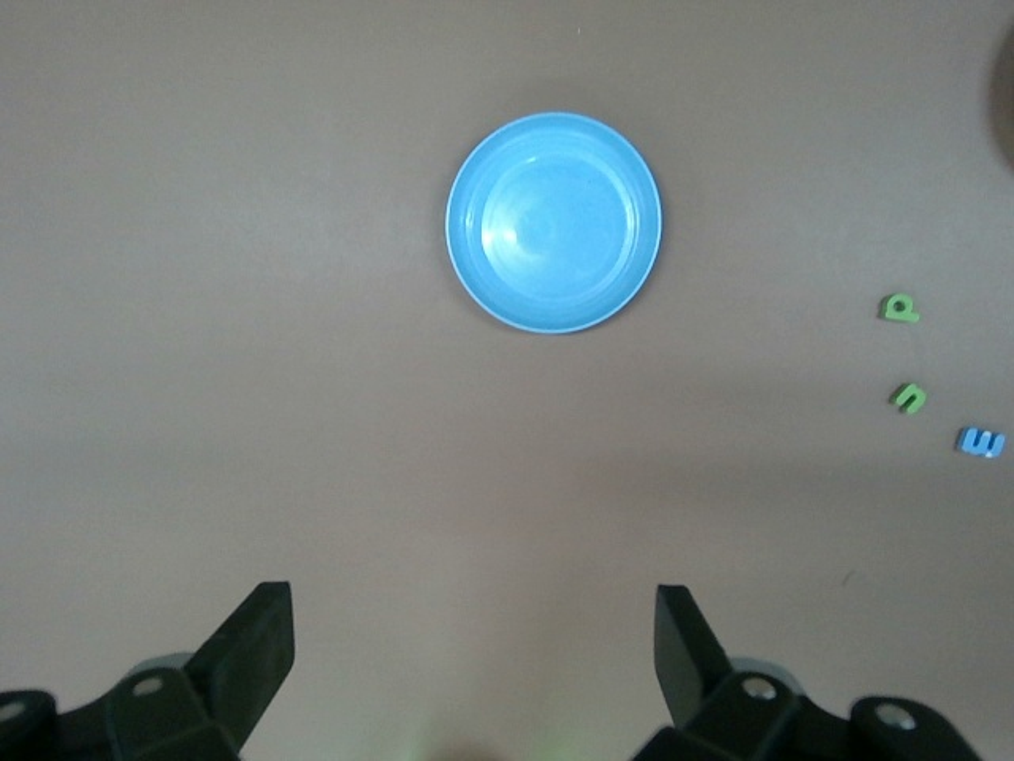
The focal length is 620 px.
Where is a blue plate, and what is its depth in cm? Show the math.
Position in the image: (555, 210)
Opposite edges: (552, 113), (552, 332)
Size in the image = 332 - 113 = 219 px
Actual size ≈ 20.1 cm
Distance = focal length · actual size / size in the image = 620 · 20.1 / 219 = 56.9 cm
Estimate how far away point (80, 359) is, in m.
0.646
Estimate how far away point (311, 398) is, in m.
0.636
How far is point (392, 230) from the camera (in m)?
0.605
